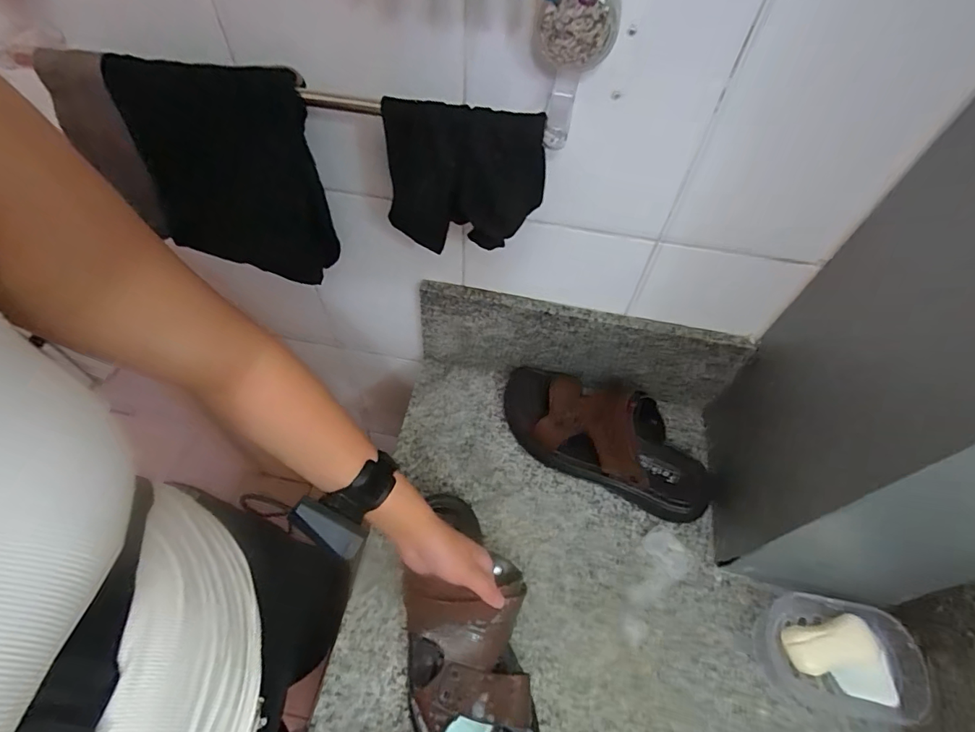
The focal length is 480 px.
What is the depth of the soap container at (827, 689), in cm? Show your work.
Opposite edges: (754, 640), (929, 677)
Real span ≈ 18.7 cm
Apparent span = √((929 − 754)² + (677 − 640)²) = 179 px
Depth = focal length × real span ÷ apparent span = 480 × 18.7 ÷ 179 = 50.1 cm
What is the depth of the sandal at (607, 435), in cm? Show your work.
Opposite edges: (503, 393), (712, 490)
Real span ≈ 29.3 cm
Apparent span = √((712 − 503)² + (490 − 393)²) = 230 px
Depth = focal length × real span ÷ apparent span = 480 × 29.3 ÷ 230 = 61.1 cm
